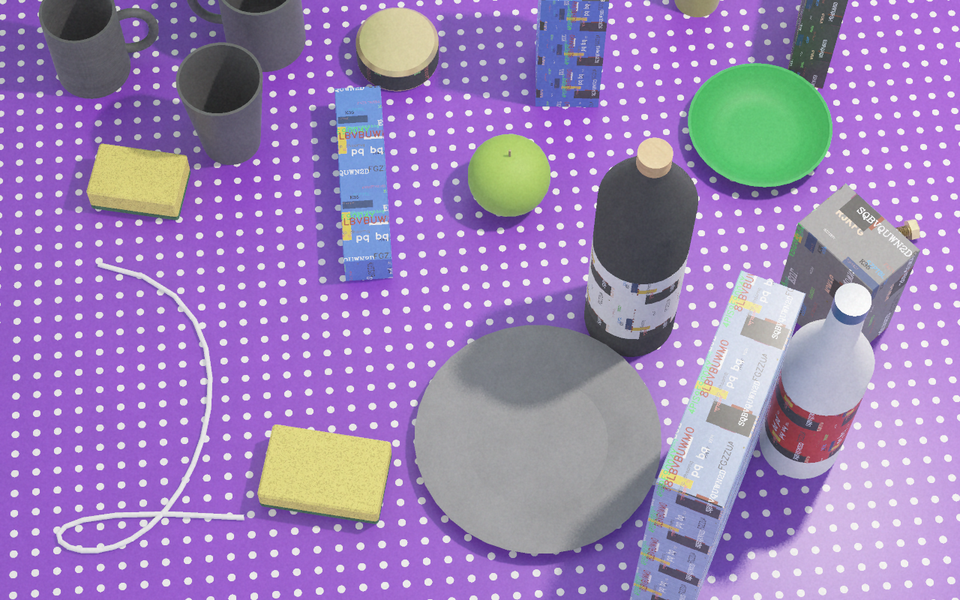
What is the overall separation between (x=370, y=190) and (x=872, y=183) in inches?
19.93

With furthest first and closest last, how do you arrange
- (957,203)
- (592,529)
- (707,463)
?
(957,203)
(592,529)
(707,463)

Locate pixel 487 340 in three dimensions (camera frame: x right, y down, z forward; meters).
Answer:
(0.008, 0.039, 1.953)

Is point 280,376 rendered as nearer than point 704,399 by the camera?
No

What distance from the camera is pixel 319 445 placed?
6.201ft

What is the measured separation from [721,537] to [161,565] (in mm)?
516

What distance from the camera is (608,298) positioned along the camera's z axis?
1872mm

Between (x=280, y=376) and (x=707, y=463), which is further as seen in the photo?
(x=280, y=376)

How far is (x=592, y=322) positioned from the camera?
194.3cm

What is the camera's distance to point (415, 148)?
6.777ft

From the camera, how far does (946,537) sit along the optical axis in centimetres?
188.2

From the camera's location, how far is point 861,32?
83.88 inches

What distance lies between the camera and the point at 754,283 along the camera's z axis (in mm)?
1645

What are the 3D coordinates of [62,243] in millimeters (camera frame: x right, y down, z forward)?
(-413, -56, 2015)

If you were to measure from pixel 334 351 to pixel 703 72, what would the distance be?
490 millimetres

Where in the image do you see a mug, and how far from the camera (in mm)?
(97, 54), 2025 mm

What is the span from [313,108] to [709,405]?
66.3cm

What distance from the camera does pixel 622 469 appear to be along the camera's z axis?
1900 millimetres
